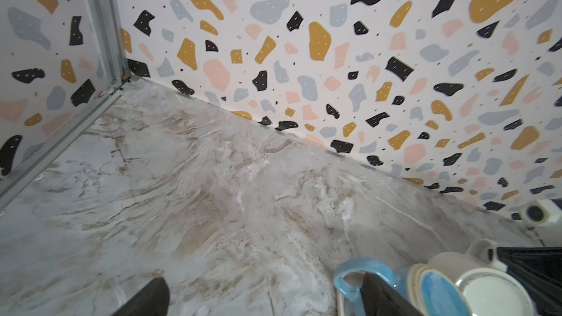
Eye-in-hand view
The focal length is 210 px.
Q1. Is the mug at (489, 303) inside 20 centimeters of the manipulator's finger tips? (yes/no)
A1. No.

